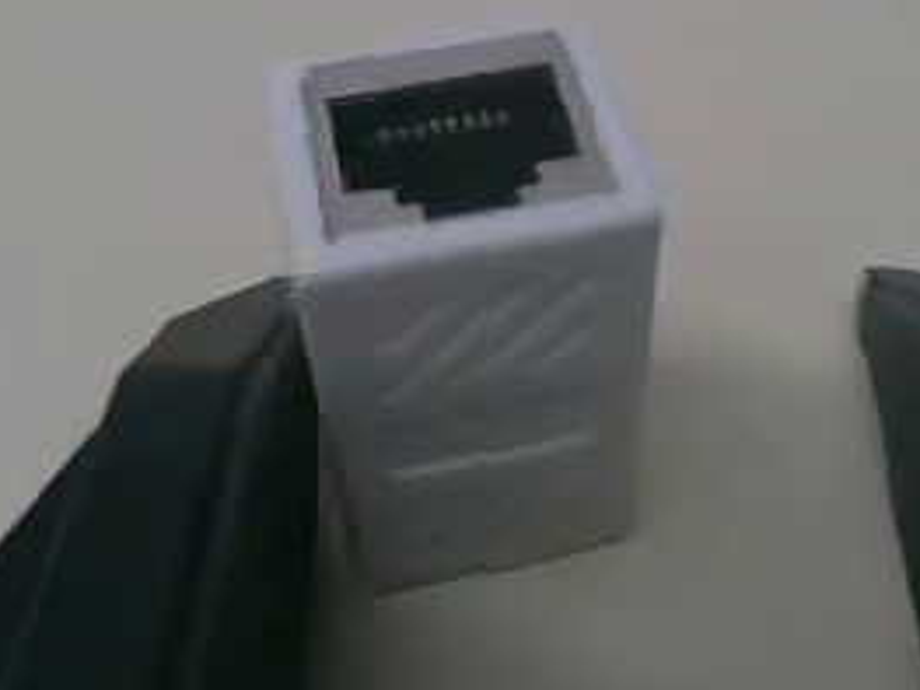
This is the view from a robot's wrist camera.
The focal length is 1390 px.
Q1. The white coupler — how long is it in centimetres? No need to be exact.
A1. Approx. 4 centimetres

Q2. Please work out how wide the white coupler is. Give it in centimetres. No need to be exact.
A2. Approx. 2 centimetres

Q3. What is the depth value of the white coupler in centimetres? No need to be exact.
A3. Approx. 8 centimetres

